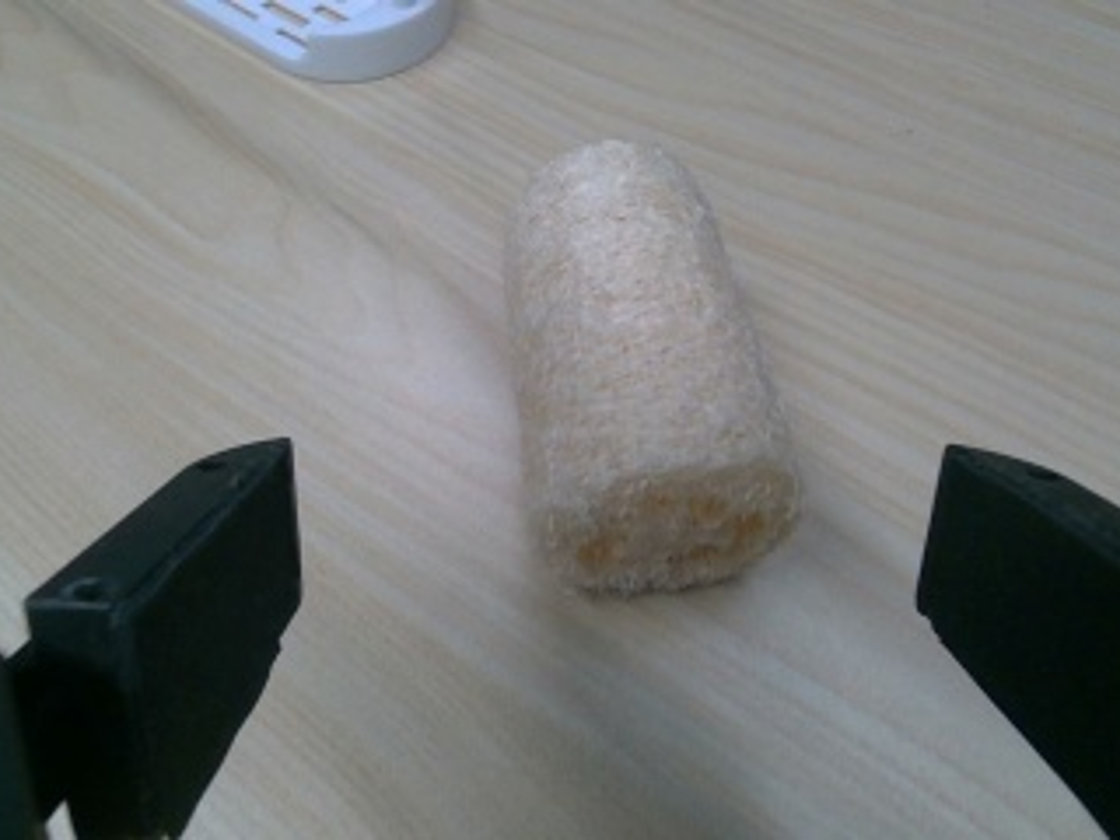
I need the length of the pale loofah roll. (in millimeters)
90
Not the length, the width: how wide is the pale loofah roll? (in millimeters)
44
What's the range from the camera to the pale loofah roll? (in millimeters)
117
